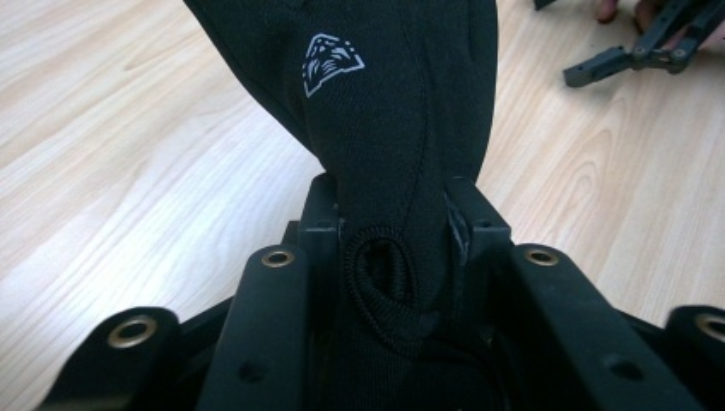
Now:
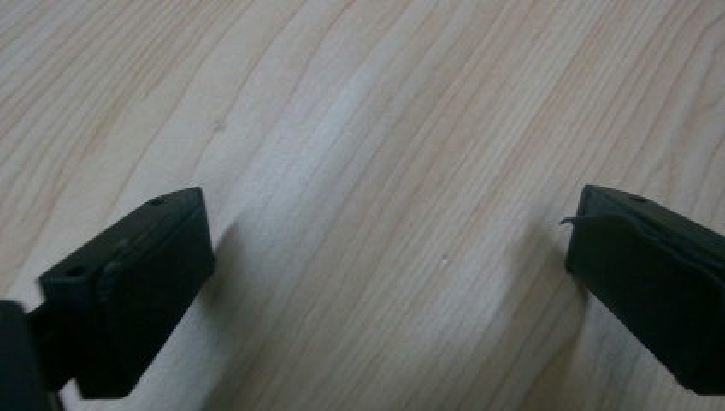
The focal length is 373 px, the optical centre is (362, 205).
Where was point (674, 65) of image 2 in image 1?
[560, 189]
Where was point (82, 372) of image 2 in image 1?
on the gripper
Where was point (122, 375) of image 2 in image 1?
on the gripper
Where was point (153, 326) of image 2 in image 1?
on the gripper
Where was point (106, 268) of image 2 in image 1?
on the gripper
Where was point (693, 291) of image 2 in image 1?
on the gripper
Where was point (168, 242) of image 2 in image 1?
on the gripper
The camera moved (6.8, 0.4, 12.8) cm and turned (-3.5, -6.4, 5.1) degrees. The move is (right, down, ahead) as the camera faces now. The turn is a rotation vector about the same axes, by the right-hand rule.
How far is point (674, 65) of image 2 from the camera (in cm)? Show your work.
Match in image 1: (560, 189)
Lens distortion: small
Without the rotation = (560, 189) rotated by (3.5, 6.4, -5.1) degrees = (615, 143)
Disparity in y = 143 - 65 = 78 px
Pixels from centre = 143 - 205 = -62 px
Depth = (focal length * move down - pixels from centre * move ahead) / disparity = (373 * 0.4 - (-62) * 12.8) / 78 = (149.2 - (-793.6)) / 78 = 942.8 / 78 = 12.1 cm
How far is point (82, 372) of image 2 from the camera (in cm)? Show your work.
Match in image 1: it moves with the camera, so can't triangulate
Depth ≈ 5.6 cm
